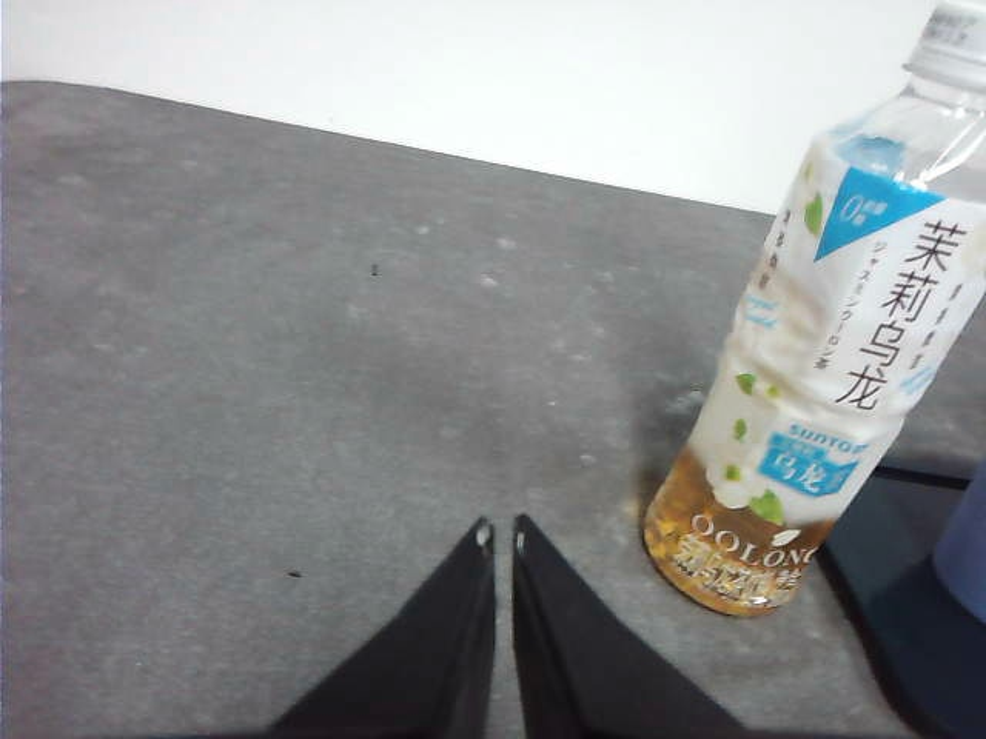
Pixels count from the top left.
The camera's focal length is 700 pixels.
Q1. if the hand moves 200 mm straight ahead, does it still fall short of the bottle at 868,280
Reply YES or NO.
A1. NO.

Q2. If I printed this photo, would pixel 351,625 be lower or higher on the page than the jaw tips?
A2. Lower.

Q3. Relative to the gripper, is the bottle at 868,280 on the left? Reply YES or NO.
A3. NO.

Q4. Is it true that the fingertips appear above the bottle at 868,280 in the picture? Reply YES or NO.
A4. NO.

